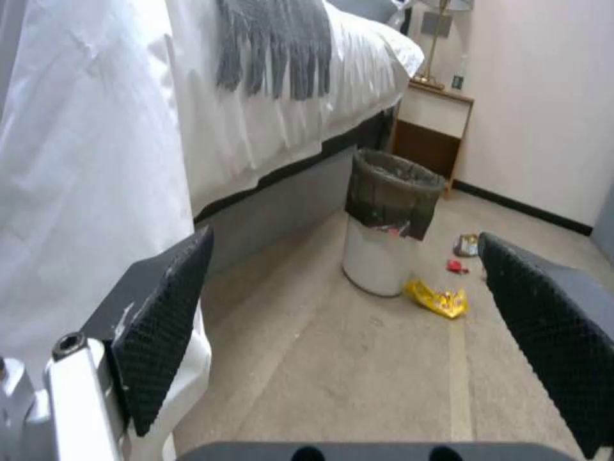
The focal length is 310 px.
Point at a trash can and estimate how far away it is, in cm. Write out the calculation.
Pixel: (393, 193)
Opposite edges: (348, 214), (424, 236)
Size in the image = √((424 − 348)² + (236 − 214)²) = 79 px
Actual size ≈ 19.9 cm
Depth = focal length × actual size / size in the image = 310 × 19.9 / 79 = 78.1 cm
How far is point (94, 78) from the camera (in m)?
0.30
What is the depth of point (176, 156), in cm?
32.4
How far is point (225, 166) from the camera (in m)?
0.50
